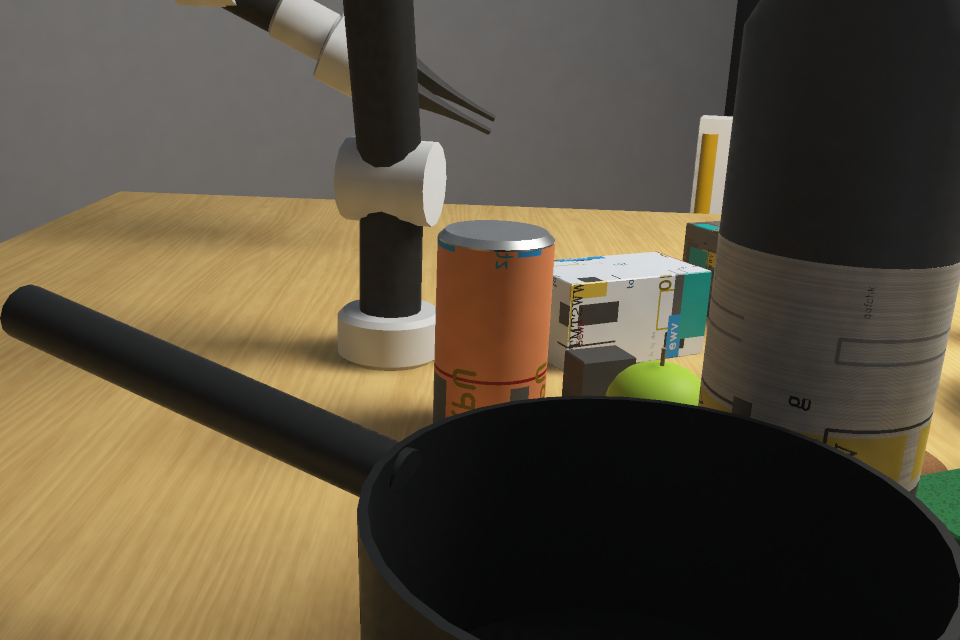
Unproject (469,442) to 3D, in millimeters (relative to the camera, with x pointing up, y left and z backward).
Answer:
(-44, 4, -327)

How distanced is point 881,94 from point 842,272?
0.059m

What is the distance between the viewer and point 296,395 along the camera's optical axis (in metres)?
0.582

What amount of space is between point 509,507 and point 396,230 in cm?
30.7

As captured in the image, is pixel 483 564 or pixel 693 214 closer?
pixel 483 564

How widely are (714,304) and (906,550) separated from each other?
0.116m

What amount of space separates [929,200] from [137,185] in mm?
3301

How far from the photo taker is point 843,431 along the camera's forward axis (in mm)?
323

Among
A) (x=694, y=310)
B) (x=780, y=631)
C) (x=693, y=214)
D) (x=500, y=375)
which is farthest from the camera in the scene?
(x=693, y=214)

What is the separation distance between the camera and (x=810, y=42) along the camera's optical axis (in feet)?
0.972

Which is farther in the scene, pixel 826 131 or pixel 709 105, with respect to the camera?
pixel 709 105

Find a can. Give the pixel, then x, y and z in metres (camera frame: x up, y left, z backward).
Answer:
(491,314), at (0.003, -0.006, -0.486)

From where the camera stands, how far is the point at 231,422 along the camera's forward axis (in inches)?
12.18

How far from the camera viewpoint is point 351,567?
0.397 meters

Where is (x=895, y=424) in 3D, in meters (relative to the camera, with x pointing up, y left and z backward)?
(-0.038, -0.149, -0.325)

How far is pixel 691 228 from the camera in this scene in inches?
31.40

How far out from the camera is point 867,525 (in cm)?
29.5

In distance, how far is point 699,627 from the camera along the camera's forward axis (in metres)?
0.357
